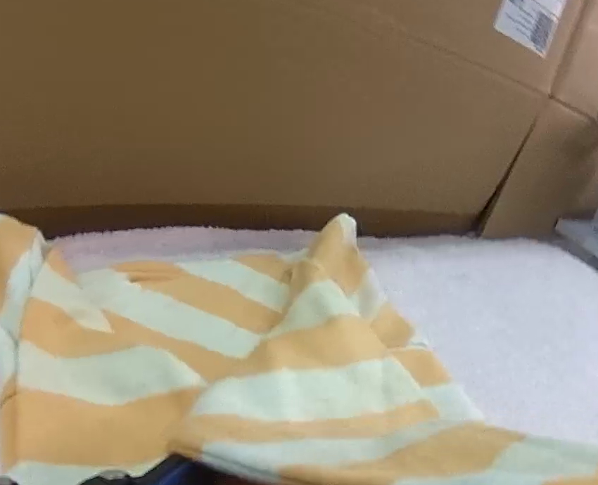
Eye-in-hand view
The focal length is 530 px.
How far is the spot at x=335, y=354 from where the picture was taken?
Answer: About 0.196 meters.
Which is closest to the camera between the spot at x=199, y=461 and the spot at x=155, y=180?
Answer: The spot at x=199, y=461.
Please determine how far apart the spot at x=333, y=177 and the spot at x=188, y=294 are.
Answer: About 0.162 meters.
From the spot at x=228, y=251, how far is the spot at x=335, y=354?
Answer: About 0.128 meters.
Okay, how far behind the spot at x=185, y=398 does the spot at x=333, y=177 sit?
Answer: About 0.203 meters.
